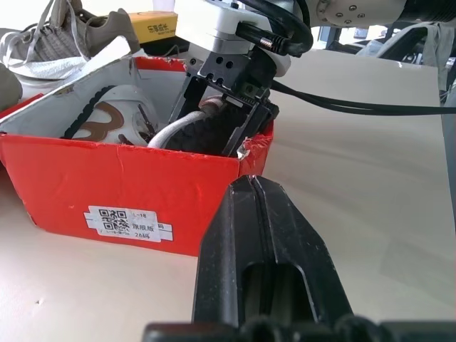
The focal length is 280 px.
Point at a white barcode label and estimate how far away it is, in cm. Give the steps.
Pixel: (130, 223)
Endpoints: (85, 218), (172, 229)
Apparent size = √((172 − 85)² + (229 − 218)²) = 88 px
Real size ≈ 5.8 cm
Depth = focal length × real size ÷ apparent size = 280 × 5.8 ÷ 88 = 18.5 cm
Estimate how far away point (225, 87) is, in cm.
19.0
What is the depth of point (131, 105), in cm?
24.1
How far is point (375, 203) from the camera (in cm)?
23.8
